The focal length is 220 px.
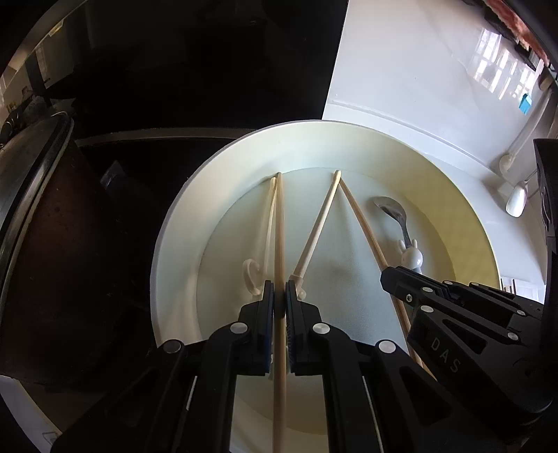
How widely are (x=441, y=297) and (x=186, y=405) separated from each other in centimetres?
12.9

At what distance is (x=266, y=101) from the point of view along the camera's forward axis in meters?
0.239

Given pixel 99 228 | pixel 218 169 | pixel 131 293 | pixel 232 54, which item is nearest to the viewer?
pixel 99 228

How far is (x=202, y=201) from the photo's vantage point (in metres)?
0.152

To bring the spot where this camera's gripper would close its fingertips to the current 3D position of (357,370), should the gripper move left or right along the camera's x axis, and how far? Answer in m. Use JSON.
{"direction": "right", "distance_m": 0.025}

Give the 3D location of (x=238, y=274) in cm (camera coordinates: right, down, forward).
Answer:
(-3.3, 3.3, 16.6)

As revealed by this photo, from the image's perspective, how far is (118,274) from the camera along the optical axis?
107mm

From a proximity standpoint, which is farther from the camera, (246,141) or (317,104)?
(317,104)

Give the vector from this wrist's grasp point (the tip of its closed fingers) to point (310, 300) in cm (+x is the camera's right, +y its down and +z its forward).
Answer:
(2.5, 1.8, 3.0)

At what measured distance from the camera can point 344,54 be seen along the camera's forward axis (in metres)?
0.221

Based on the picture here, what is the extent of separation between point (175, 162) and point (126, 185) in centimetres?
9.4

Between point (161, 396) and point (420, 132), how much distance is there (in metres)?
0.453

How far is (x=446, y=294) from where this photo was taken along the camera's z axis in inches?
3.93

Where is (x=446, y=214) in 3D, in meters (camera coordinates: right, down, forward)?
(0.188, -0.021, 0.186)

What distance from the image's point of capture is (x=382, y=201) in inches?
8.17

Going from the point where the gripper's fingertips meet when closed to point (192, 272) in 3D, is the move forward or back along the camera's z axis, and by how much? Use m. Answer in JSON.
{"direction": "forward", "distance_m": 0.022}

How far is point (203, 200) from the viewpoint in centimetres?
15.4

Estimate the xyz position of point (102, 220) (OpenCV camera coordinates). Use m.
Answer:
(-0.109, -0.008, 0.099)

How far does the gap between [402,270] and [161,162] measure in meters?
0.307

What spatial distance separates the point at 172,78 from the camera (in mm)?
206

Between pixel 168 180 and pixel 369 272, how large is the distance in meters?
0.250

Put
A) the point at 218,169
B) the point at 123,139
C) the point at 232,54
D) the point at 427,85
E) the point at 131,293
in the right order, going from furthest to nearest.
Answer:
1. the point at 123,139
2. the point at 427,85
3. the point at 232,54
4. the point at 218,169
5. the point at 131,293

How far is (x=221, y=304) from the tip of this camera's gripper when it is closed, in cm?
5.3

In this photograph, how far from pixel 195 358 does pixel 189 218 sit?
0.324 ft

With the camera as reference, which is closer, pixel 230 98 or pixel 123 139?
pixel 230 98

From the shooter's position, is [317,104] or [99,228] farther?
[317,104]

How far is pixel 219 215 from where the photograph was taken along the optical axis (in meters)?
0.183
